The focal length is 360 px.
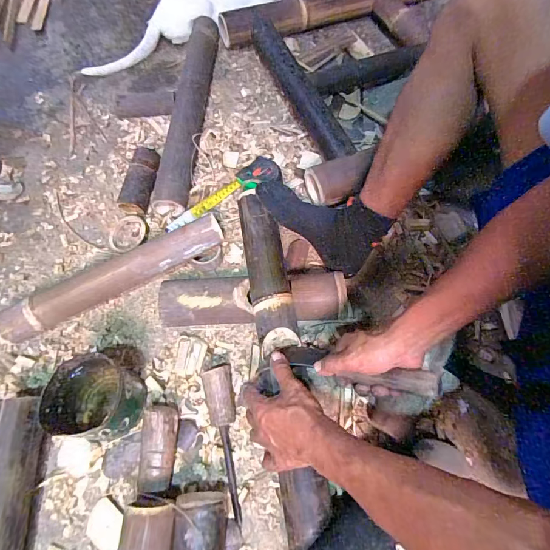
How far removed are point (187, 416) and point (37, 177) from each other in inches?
22.37

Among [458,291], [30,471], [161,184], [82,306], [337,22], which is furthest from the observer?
[337,22]

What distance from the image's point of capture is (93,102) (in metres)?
0.810

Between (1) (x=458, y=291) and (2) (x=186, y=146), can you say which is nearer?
(1) (x=458, y=291)

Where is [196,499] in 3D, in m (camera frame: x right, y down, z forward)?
(-0.098, 0.281, 0.510)

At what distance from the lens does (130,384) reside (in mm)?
528

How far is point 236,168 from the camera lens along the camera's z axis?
74.8cm

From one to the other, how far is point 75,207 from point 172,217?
7.80 inches

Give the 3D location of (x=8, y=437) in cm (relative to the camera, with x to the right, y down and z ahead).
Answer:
(-34.6, 20.5, 51.7)

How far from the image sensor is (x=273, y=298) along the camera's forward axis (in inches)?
21.93

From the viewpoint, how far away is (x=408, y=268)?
0.671m

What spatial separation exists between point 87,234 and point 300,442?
54.1 centimetres

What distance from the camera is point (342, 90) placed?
31.06 inches

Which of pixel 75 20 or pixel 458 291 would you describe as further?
pixel 75 20

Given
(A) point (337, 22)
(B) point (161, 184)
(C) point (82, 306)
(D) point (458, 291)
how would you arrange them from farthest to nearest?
(A) point (337, 22)
(B) point (161, 184)
(C) point (82, 306)
(D) point (458, 291)

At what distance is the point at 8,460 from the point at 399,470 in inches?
19.07

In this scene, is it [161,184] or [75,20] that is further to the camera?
[75,20]

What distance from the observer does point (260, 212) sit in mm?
587

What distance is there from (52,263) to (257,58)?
648 millimetres

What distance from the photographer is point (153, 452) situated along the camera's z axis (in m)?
0.542

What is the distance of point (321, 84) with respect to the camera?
2.570 feet

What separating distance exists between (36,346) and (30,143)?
452 millimetres

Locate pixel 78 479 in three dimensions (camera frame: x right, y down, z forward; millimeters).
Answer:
(-275, 281, 564)
